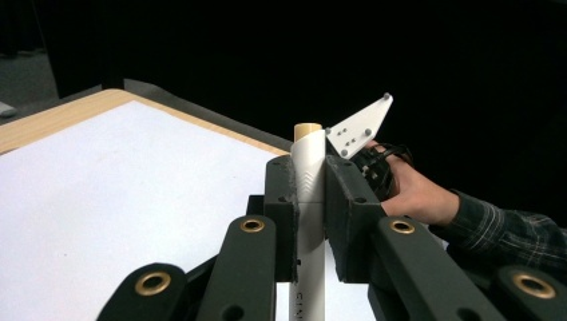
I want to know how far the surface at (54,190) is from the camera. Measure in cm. about 33.0 centimeters
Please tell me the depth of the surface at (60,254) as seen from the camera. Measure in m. about 0.273 meters
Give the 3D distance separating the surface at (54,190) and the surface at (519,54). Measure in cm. about 86.2 centimeters
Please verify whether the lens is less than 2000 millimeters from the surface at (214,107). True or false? true
